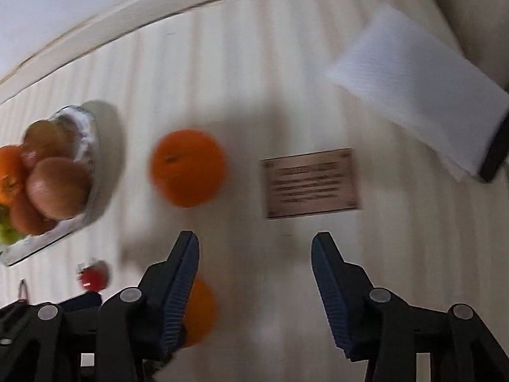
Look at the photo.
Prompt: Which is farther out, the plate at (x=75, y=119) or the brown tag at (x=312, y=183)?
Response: The plate.

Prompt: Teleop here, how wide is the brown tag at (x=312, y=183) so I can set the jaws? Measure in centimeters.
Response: 4.9 cm.

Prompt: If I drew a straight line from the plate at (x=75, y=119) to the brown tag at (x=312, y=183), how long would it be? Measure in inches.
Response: 10.9 in.

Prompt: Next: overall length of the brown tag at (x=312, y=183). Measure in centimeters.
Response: 7.3 cm.

